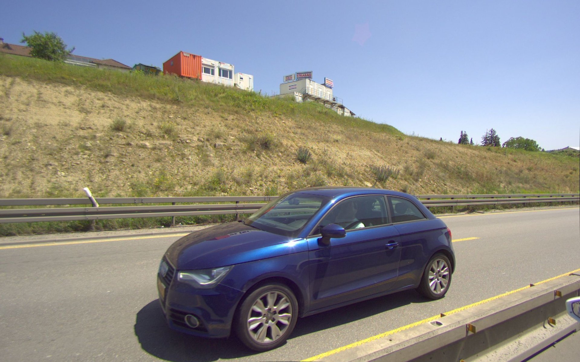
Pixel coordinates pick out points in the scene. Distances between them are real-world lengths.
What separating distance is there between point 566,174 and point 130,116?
168ft

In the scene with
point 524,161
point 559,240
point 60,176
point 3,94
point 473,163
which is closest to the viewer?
point 559,240

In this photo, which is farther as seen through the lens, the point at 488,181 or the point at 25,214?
the point at 488,181

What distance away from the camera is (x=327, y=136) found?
912 inches

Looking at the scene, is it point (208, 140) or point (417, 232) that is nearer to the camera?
point (417, 232)

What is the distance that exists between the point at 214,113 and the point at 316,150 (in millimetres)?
7422

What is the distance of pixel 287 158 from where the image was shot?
18.7m

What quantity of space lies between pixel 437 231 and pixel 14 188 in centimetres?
1312

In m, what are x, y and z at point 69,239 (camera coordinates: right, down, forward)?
(-5.14, 1.26, 6.85)

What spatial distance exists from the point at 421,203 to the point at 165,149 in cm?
1396

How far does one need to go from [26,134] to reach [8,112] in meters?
2.20

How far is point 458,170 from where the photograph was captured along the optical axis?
88.5ft

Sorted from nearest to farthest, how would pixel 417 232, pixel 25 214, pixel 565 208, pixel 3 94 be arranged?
pixel 417 232 → pixel 25 214 → pixel 3 94 → pixel 565 208

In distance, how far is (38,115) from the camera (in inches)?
555

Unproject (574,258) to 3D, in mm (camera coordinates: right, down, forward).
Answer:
(5639, 1456, 5946)

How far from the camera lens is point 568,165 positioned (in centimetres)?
4503

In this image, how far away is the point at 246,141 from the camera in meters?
18.2

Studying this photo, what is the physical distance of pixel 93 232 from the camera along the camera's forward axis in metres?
7.51

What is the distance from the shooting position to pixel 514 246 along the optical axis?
7.11 metres

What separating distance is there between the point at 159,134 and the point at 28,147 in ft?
18.1

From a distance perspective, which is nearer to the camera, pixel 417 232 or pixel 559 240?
pixel 417 232

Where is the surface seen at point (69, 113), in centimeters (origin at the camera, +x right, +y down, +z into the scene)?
(-1135, -340, 1515)

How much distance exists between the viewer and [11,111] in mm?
13797
